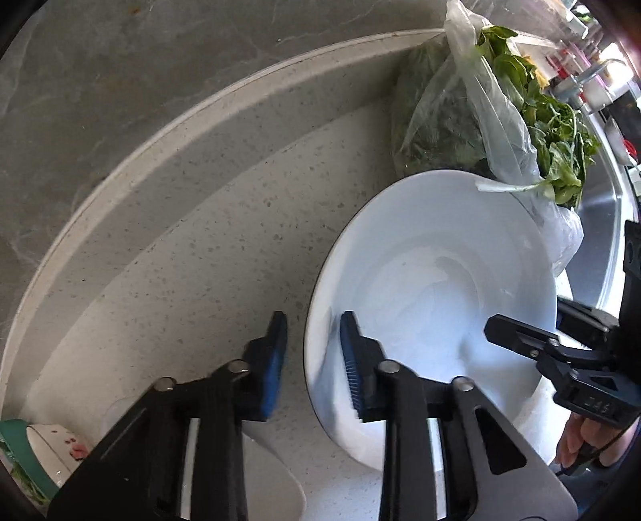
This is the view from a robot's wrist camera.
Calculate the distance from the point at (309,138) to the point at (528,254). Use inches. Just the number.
7.5
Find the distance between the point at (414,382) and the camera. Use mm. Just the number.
64
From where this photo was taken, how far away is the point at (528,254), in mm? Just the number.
119
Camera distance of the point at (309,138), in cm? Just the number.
19.5
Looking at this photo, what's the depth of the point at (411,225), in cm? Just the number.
12.5
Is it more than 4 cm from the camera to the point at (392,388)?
yes
